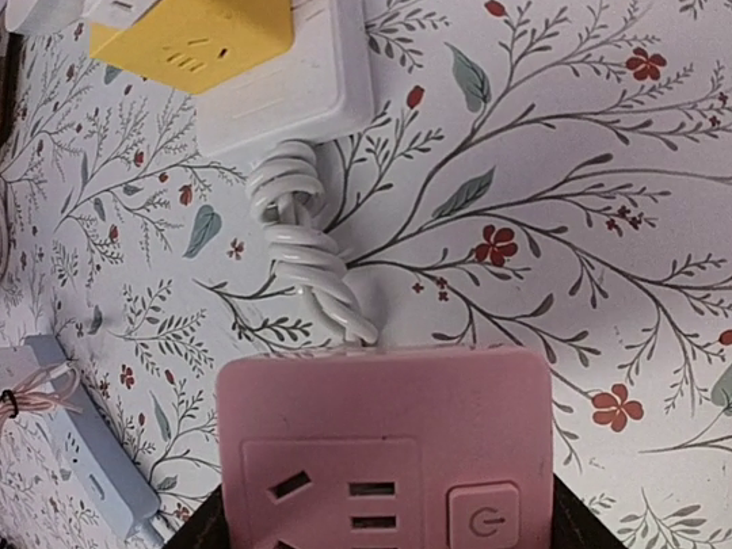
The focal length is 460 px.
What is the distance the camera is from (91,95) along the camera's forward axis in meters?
0.29

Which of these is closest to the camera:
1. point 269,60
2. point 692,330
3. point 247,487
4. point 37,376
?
point 247,487

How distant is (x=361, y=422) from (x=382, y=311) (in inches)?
4.46

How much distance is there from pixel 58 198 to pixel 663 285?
397mm

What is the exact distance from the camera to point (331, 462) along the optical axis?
7.4cm

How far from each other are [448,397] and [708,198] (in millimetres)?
127

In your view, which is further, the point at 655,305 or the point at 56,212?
the point at 56,212

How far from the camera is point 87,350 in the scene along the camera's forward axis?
297 mm

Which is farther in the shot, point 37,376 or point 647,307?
point 37,376

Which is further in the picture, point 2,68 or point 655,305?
point 2,68

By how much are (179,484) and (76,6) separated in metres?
0.35

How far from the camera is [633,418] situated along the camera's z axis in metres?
0.14

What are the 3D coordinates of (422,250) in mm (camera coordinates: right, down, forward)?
(22, -9, 178)

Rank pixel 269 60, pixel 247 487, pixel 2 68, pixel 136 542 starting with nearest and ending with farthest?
pixel 247 487
pixel 269 60
pixel 136 542
pixel 2 68

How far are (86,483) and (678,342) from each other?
0.36 metres

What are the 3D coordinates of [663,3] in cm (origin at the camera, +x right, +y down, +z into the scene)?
(11.2, -10.2, 12.9)

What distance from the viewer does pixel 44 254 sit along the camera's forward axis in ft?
1.08

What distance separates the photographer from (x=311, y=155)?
0.18 metres

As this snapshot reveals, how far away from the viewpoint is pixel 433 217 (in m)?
0.18

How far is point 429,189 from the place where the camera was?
17.6 centimetres

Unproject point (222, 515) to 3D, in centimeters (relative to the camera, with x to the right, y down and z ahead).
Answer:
(-2.7, 4.5, 7.7)

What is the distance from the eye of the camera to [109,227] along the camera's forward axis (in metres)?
0.28

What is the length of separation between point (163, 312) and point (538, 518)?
0.768 feet
